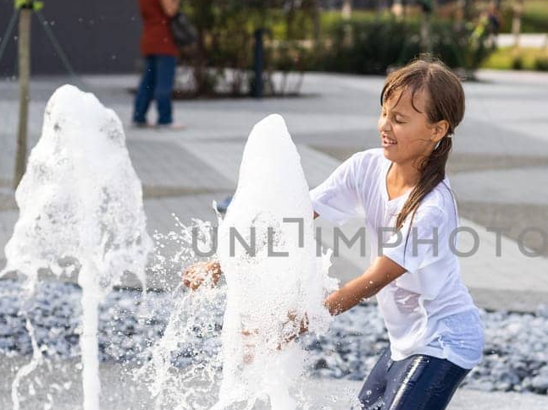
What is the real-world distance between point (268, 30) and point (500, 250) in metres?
11.9

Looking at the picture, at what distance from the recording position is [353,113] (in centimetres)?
1810

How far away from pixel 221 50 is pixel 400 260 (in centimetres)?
1702

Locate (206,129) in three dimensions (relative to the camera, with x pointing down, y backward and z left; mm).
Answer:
(-782, -15925, 699)

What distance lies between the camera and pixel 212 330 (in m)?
4.73

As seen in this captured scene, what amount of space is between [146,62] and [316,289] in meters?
13.2

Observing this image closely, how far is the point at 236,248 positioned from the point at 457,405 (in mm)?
2732

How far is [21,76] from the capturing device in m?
11.1

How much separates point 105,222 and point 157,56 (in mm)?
9999

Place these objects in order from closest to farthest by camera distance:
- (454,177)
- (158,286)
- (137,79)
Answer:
(158,286) → (454,177) → (137,79)

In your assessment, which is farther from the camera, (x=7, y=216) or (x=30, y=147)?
(x=30, y=147)

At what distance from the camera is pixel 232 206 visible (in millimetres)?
3381

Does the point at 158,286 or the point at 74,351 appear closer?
the point at 74,351

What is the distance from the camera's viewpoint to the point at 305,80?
24388 millimetres

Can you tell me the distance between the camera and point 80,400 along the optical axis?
593 centimetres

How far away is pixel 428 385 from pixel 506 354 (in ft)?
10.1

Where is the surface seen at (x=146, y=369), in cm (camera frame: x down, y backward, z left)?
(69, -636, 53)

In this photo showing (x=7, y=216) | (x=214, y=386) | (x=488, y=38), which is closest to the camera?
(x=214, y=386)

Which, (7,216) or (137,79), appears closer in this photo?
(7,216)

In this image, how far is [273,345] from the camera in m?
3.35

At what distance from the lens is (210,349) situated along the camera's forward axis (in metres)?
6.74

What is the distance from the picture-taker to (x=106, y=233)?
19.1ft

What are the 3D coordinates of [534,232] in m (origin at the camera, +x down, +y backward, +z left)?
(0.17, -9.75, -1.68)
